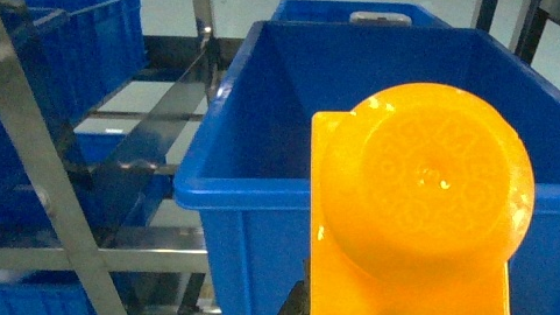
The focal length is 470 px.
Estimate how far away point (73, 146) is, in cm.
45.7
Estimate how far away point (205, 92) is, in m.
1.053
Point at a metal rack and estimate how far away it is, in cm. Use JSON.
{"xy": [44, 172], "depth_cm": 44.1}
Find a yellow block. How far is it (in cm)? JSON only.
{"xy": [418, 278], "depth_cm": 6.4}
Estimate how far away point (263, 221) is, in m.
0.328
